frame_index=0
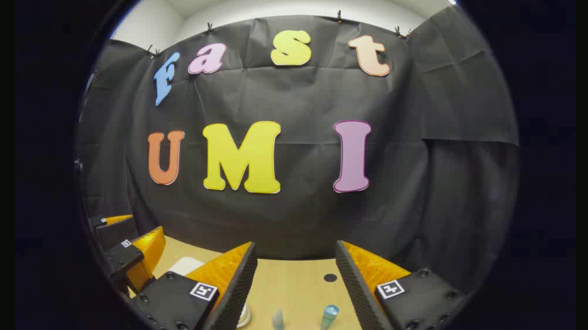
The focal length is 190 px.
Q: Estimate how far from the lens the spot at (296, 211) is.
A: 78.4 cm.
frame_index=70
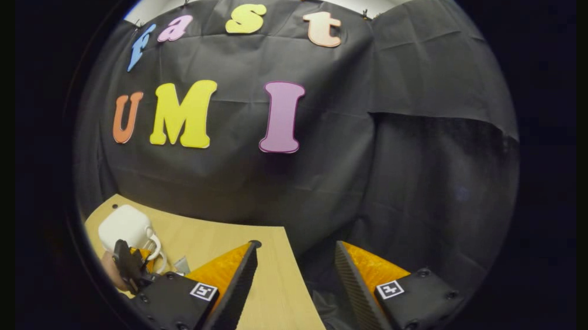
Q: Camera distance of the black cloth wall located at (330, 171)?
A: 89.2 cm.
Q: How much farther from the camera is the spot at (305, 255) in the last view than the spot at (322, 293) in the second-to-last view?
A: 39.7 cm.
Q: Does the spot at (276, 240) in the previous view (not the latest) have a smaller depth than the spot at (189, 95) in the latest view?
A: Nope.
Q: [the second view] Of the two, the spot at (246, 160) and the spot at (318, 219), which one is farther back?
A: The spot at (318, 219).
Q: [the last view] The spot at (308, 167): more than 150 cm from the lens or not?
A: Nope.
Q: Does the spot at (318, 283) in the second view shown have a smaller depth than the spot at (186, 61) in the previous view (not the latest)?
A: Nope.
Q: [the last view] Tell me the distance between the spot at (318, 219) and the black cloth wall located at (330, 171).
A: 28.2 cm.
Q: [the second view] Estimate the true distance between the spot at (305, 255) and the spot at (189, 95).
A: 108.8 cm.
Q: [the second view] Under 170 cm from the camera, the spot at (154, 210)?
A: Yep.
